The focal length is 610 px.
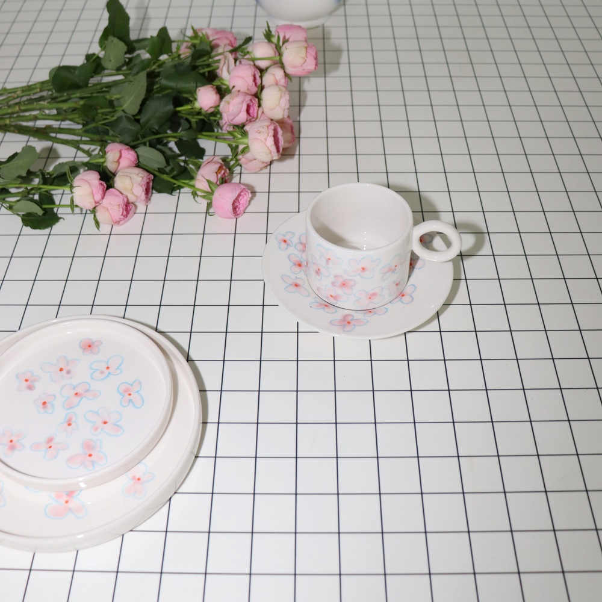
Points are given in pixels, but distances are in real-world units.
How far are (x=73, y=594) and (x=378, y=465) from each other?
0.31 m

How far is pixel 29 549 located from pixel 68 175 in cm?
45

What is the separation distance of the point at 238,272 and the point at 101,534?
360mm

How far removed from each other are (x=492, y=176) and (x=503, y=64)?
12.8 inches

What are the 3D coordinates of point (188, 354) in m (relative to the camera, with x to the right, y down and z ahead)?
(-0.13, 0.06, 0.71)

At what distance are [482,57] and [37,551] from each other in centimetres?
105

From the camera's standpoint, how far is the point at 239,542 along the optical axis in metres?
0.58

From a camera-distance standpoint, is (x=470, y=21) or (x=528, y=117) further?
(x=470, y=21)

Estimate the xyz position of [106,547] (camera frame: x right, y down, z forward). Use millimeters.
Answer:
(-185, 234, 577)

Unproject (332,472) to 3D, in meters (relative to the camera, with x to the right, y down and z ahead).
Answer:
(0.03, 0.17, 0.62)

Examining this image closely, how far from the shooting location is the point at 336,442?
64cm

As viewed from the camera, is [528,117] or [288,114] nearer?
[288,114]

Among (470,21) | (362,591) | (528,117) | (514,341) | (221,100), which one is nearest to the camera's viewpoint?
(362,591)

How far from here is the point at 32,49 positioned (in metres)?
1.17

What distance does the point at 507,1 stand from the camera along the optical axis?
1264 millimetres

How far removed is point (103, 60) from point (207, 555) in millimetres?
731

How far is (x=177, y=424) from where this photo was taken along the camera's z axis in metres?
0.61

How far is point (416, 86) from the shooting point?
3.46ft

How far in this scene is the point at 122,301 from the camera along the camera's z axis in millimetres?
760

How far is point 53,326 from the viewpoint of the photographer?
67cm

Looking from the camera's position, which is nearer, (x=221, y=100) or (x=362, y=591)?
(x=362, y=591)

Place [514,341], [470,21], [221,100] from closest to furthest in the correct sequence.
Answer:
[514,341] < [221,100] < [470,21]

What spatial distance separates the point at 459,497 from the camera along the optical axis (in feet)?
1.98
